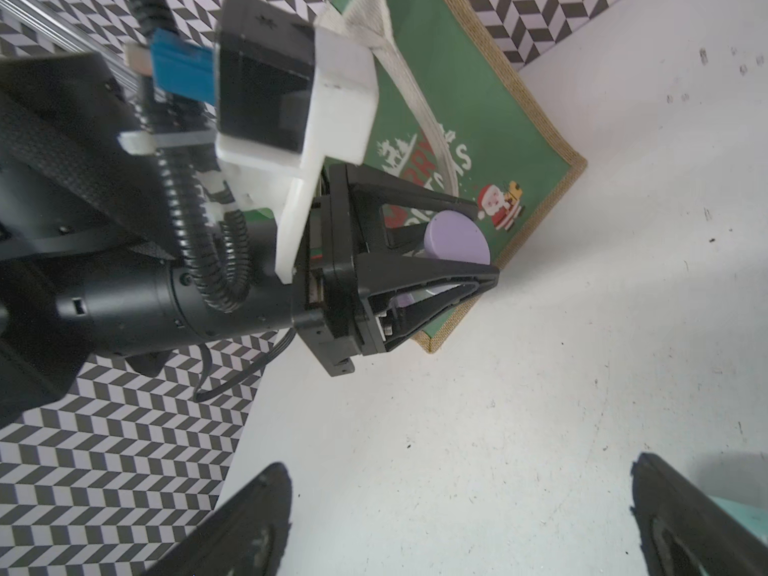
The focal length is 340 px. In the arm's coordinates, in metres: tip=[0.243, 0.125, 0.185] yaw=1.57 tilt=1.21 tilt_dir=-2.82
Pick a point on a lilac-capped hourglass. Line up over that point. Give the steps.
Lilac-capped hourglass: pixel (458, 237)
Where the gripper would land: (633, 518)
Gap right in the picture ≈ -0.020 m
Gap up in the picture ≈ 0.124 m
Picture right, in the arm's axes = (cos(yaw), sin(yaw)) = (cos(1.57), sin(1.57)) = (0.001, 1.000)
Picture up, in the arm's axes = (-sin(yaw), cos(yaw)) = (-1.000, 0.001)
Move = gap right · picture right + gap up · picture up = -0.020 · (0.001, 1.000) + 0.124 · (-1.000, 0.001) = (-0.124, -0.020) m
Goal = tip + move = (0.243, 0.125) + (-0.124, -0.020) = (0.119, 0.105) m
Distance to move = √((-0.124)² + (-0.020)²) = 0.126 m
Already lined up (within 0.02 m)? 0.126 ≥ 0.02, so no
